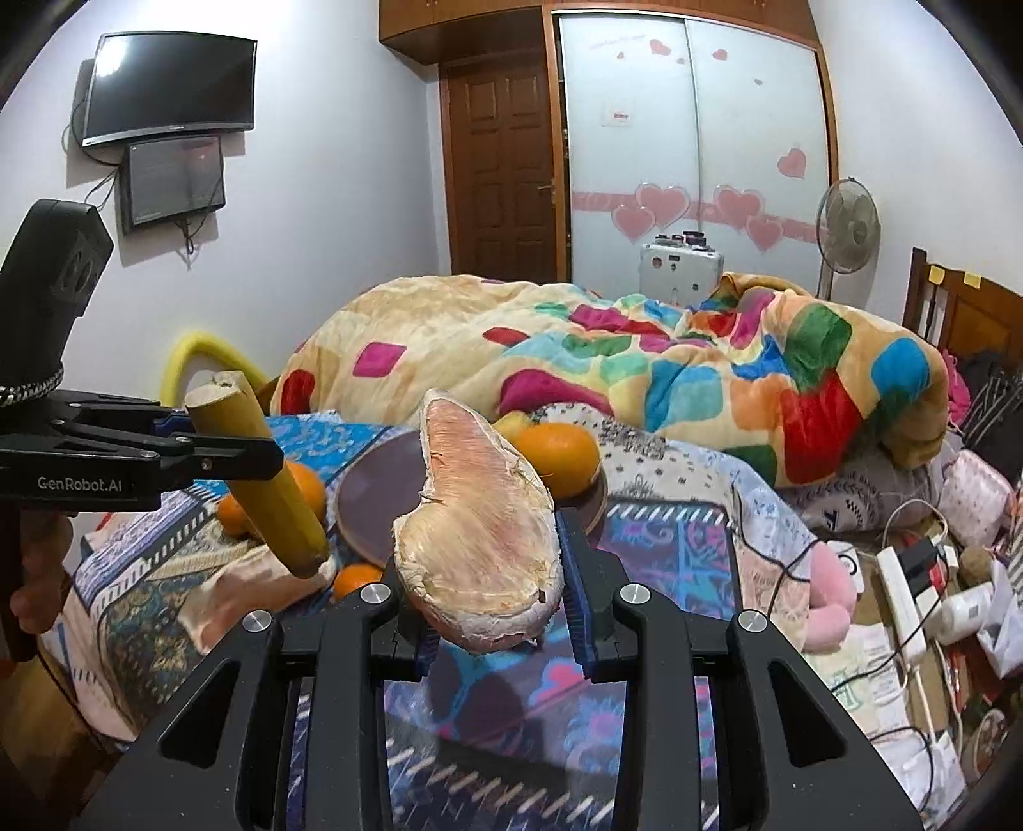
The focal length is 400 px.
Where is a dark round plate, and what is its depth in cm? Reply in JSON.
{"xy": [382, 486], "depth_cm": 29.9}
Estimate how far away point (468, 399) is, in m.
0.543
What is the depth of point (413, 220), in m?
2.342
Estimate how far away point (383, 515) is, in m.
0.272
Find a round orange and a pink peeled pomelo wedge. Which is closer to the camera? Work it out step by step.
Round orange: at (562, 454), depth ≈ 25.9 cm
Pink peeled pomelo wedge: at (477, 555), depth ≈ 9.0 cm
Depths: 9.0 < 25.9
Closer to the camera: pink peeled pomelo wedge
